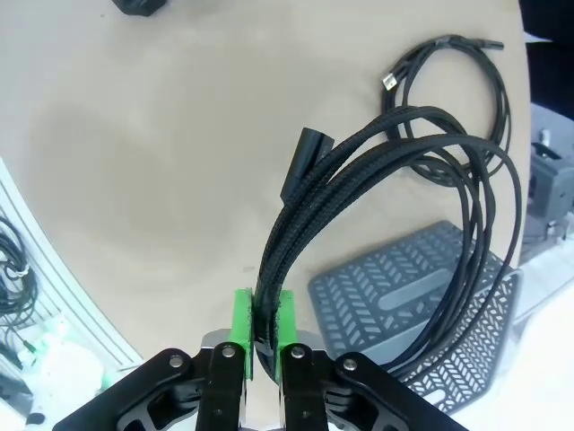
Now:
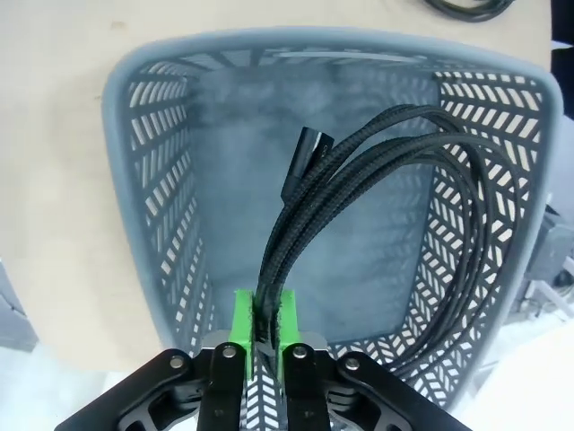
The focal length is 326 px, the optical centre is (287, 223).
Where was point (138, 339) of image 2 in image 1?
hidden
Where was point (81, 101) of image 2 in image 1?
hidden
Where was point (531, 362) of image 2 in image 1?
[552, 317]
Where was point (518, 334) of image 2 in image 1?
[551, 260]
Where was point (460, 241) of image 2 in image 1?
[476, 310]
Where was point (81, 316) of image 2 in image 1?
[254, 405]
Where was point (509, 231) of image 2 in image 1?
[499, 317]
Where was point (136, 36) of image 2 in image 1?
hidden
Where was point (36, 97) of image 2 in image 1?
[198, 317]
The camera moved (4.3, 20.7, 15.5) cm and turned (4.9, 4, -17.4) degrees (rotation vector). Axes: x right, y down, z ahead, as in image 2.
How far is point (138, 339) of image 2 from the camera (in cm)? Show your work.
Same point in image 1: hidden, so can't triangulate
Depth by eye ~ 31.9 cm
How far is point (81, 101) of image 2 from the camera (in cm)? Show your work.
Same point in image 1: hidden, so can't triangulate
Depth by eye ~ 20.8 cm
